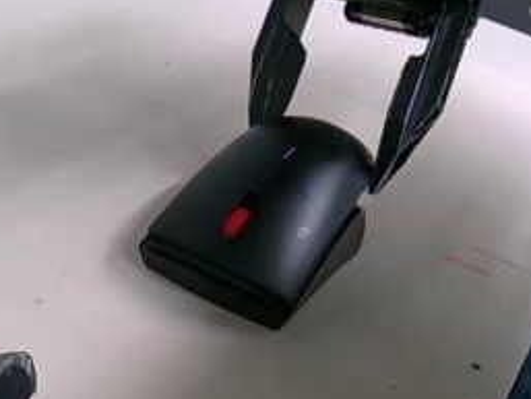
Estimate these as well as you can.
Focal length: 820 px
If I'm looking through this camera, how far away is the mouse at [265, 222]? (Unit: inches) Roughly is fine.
11 inches
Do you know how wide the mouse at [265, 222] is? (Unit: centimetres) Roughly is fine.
6 centimetres
